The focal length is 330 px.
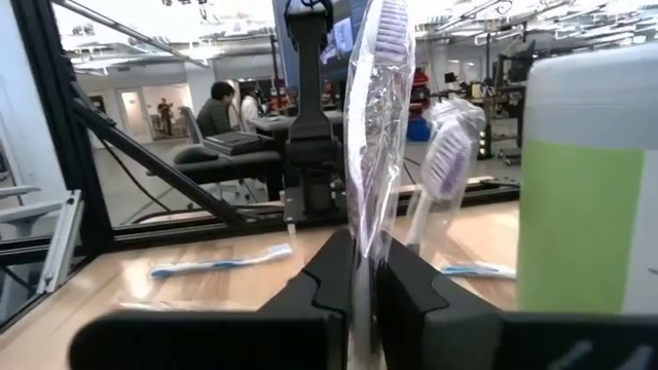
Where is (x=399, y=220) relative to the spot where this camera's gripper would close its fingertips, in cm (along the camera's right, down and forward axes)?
(10.7, 3.9, 44.7)

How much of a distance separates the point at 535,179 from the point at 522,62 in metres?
5.217

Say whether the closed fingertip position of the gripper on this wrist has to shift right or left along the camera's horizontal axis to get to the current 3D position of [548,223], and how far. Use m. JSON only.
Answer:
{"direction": "right", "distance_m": 0.077}

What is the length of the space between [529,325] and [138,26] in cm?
559.4

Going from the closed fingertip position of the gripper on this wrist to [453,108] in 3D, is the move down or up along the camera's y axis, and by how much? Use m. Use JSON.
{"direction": "up", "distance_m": 0.050}

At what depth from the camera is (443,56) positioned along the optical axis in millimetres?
5149

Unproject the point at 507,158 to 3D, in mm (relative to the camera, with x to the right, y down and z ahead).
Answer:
(2354, -356, 4369)

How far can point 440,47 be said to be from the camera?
513.9cm

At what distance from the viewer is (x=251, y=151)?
99.5cm

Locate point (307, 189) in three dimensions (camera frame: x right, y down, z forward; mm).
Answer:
(-35, 6, 556)

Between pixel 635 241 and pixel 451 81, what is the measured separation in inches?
221.26

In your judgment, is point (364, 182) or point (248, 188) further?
point (248, 188)

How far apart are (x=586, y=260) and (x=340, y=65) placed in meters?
0.998

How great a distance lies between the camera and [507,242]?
1.458 ft

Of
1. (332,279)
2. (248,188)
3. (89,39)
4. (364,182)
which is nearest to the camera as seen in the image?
(332,279)

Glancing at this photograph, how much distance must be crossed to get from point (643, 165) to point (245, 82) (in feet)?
16.631

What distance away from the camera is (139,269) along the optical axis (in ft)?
1.509

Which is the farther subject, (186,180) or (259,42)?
(259,42)

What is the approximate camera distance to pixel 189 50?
4655mm

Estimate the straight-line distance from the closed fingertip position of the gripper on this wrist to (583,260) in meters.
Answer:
0.083

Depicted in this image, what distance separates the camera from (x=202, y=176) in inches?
35.11

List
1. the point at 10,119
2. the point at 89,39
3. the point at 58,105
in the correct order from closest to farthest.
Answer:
the point at 58,105
the point at 10,119
the point at 89,39

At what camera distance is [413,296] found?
0.209 feet

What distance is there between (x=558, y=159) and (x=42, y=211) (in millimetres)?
1390

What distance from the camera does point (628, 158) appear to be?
0.102 meters

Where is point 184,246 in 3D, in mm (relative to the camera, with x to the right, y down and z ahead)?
(-230, 96, 526)

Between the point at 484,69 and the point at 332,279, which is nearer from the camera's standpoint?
the point at 332,279
